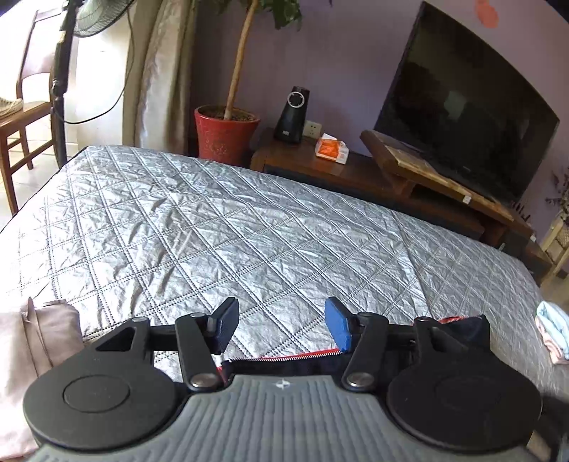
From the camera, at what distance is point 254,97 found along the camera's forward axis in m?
1.097

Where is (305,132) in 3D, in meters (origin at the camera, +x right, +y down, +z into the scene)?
(0.104, -0.496, 1.168)

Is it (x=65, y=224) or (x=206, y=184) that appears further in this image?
(x=206, y=184)

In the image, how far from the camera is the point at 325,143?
0.959 metres

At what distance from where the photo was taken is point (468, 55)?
0.648m

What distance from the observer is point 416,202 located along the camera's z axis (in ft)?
3.021

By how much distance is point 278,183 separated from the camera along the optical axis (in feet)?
1.518

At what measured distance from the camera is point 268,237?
34.3 centimetres

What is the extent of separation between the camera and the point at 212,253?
0.296 meters

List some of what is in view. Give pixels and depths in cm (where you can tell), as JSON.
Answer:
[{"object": "silver quilted bed", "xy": [227, 226], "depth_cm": 33.8}, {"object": "wooden TV stand", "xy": [408, 173], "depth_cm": 85.6}, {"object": "pale pink cloth", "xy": [31, 356]}, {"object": "red plant pot", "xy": [223, 137], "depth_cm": 81.9}]

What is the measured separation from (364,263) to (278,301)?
15.4 centimetres

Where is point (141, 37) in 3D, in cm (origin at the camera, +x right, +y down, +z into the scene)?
(-49.0, -69.3, 60.3)

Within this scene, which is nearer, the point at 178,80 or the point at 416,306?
the point at 416,306

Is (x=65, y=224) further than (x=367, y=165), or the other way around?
(x=367, y=165)

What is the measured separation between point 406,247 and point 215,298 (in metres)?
0.333

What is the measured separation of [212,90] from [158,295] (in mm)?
997

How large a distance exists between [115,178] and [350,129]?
1.105 meters

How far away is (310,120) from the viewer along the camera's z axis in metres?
1.162
